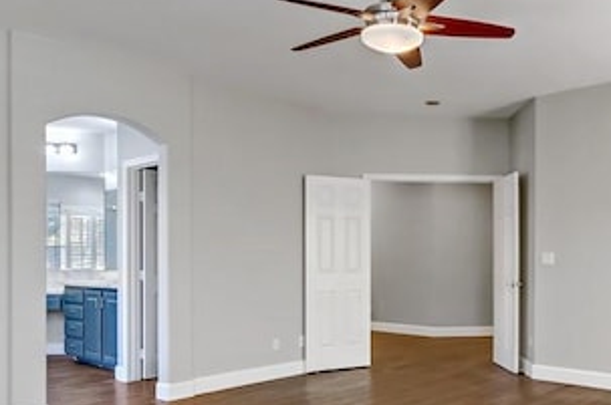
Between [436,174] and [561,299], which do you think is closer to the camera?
[561,299]

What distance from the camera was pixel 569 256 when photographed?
565cm

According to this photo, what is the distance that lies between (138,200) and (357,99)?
8.01 feet

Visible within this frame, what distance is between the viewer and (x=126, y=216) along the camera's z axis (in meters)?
6.81

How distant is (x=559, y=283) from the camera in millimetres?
5709

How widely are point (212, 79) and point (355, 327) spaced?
2959 mm

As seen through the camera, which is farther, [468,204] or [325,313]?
[468,204]

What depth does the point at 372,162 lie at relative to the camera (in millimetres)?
7169

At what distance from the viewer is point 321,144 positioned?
23.3ft

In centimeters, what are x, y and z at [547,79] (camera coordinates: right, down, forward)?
(216, -111, 543)

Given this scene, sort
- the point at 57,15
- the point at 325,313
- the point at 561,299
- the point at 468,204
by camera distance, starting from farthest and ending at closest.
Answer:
the point at 468,204
the point at 325,313
the point at 561,299
the point at 57,15

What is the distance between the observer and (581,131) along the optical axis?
18.5 feet

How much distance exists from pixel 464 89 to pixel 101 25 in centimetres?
303

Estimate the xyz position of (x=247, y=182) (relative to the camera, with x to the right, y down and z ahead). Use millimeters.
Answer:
(-527, -177, 6446)

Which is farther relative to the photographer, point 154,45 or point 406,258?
point 406,258

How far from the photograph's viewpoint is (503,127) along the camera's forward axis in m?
7.02

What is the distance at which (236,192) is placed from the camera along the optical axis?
20.9ft

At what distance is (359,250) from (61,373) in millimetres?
3368

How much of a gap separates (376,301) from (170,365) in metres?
5.18

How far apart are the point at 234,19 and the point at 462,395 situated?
355 centimetres

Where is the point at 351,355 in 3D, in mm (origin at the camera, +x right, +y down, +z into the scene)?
(524, 1709, 6897)

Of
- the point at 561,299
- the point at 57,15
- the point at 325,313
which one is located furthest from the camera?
the point at 325,313

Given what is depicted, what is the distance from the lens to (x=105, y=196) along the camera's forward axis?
8.78 m
